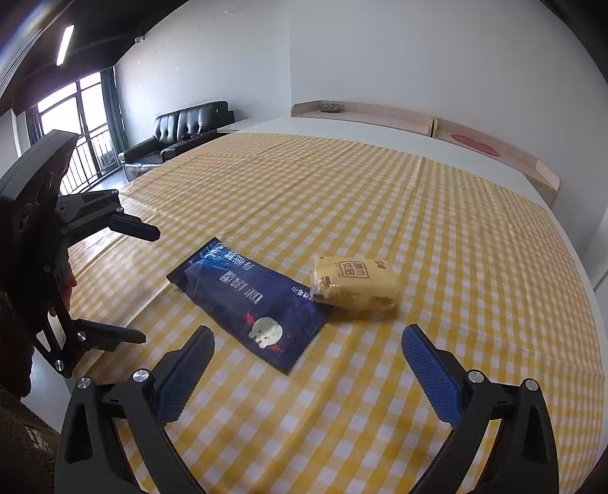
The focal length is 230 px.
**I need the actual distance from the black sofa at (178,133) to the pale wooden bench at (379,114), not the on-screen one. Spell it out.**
two thousand three hundred fifty-four millimetres

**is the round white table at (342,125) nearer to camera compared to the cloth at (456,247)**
no

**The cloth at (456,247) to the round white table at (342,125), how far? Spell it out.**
seven hundred ninety-two millimetres

